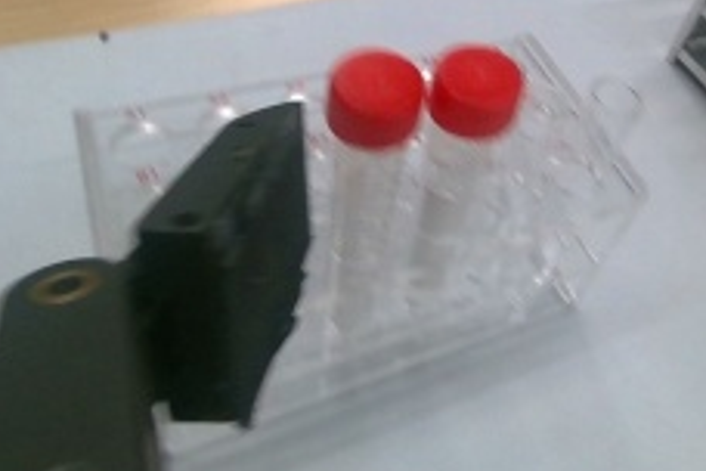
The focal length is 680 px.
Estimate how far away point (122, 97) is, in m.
0.29
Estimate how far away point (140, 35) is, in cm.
32.1
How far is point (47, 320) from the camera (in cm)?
6.4
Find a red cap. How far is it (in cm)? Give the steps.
Location: (376, 88)
Edge pixels: (374, 51), (374, 147)
Size in the image = 147 − 51 = 96 px
Physical size ≈ 2.1 cm
Depth = focal length × physical size / size in the image = 680 × 2.1 / 96 = 14.9 cm
